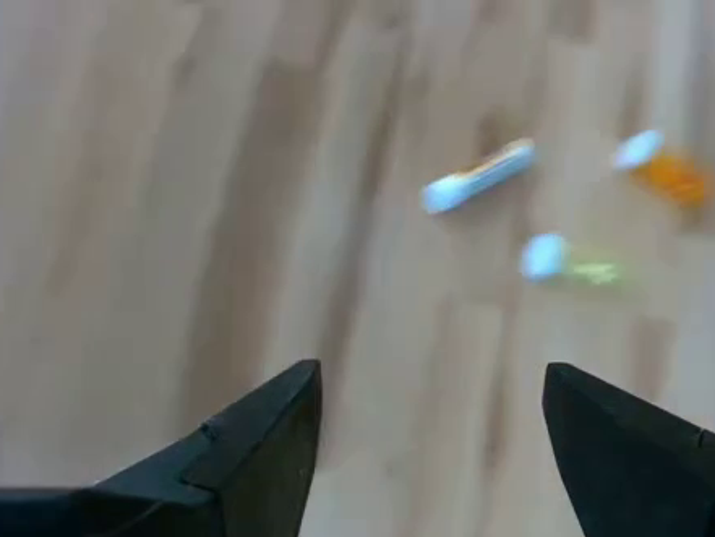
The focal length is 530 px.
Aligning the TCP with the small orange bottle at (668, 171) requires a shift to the right.
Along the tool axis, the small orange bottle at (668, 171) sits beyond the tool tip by 284 millimeters.
